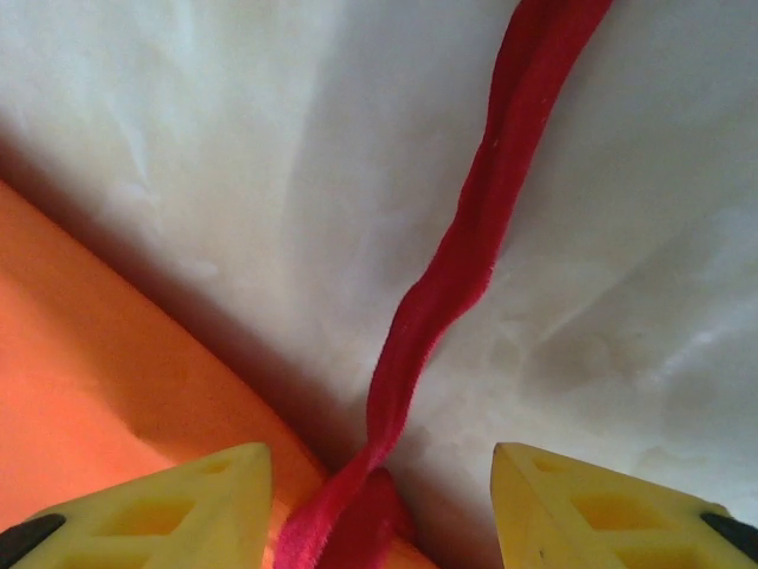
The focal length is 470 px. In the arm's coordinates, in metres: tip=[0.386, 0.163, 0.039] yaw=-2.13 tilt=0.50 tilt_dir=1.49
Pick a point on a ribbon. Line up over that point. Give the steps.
Ribbon: at (455, 260)
Where the gripper would land: (402, 427)
Offset right in the picture ~ 0.004 m
Offset up in the picture ~ 0.037 m
Picture right, in the arm's axes = (cos(yaw), sin(yaw)) = (cos(-2.13), sin(-2.13)) = (-0.531, -0.848)
Picture up, in the arm's axes = (-sin(yaw), cos(yaw)) = (0.848, -0.531)
Move = offset right * picture right + offset up * picture up = 0.004 * (-0.531, -0.848) + 0.037 * (0.848, -0.531) = (0.029, -0.023) m
New position = tip + move = (0.386, 0.163) + (0.029, -0.023) = (0.415, 0.140) m
Length of the move = sqrt(0.029**2 + (-0.023)**2) = 0.037 m
Lined up before moving (within 0.02 m)? 0.037 >= 0.02, so no
